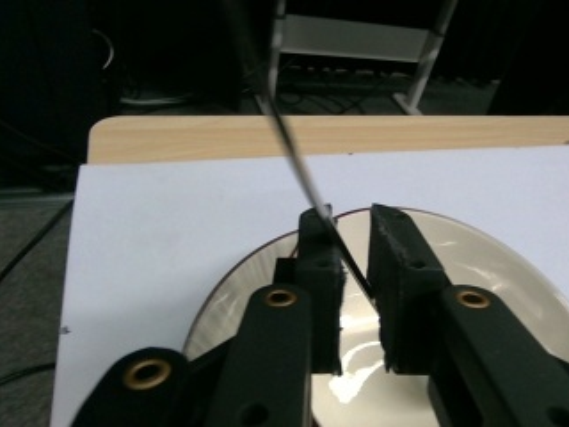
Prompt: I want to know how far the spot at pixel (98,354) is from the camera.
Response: 180 millimetres from the camera.

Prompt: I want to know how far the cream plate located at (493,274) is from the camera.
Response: 159 millimetres from the camera.

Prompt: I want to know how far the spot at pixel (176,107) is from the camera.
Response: 1541 millimetres from the camera.

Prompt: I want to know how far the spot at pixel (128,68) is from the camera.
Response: 1424 millimetres from the camera.

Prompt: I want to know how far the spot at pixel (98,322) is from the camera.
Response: 191 millimetres from the camera.

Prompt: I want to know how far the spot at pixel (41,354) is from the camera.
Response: 830 millimetres from the camera.

